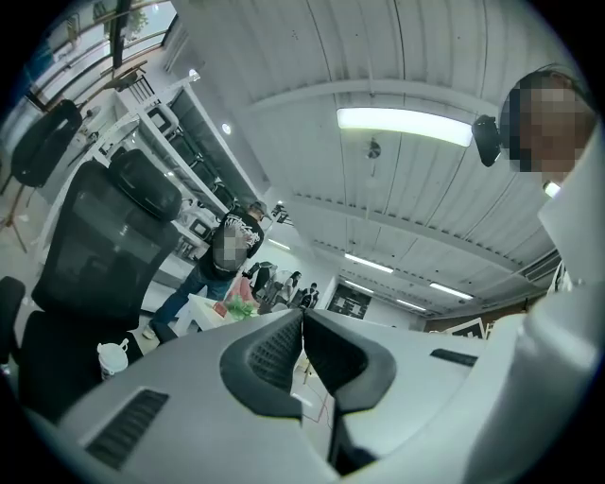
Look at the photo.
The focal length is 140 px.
1. Find the real distance, not the image one, between pixel x=173, y=198 and pixel x=376, y=308.
6.25 metres
2. I'd like the distance from the camera to pixel x=418, y=235.
2.08 metres
3. What's nearer the camera in this picture, pixel x=280, y=191 or pixel x=308, y=271?
pixel x=280, y=191
4. pixel x=173, y=198 vs pixel x=376, y=308, which is further away
pixel x=376, y=308
5. Depth estimate for pixel x=176, y=211, please.
0.54 metres
6. What's the distance from my viewpoint to pixel x=307, y=282?
4.88 metres
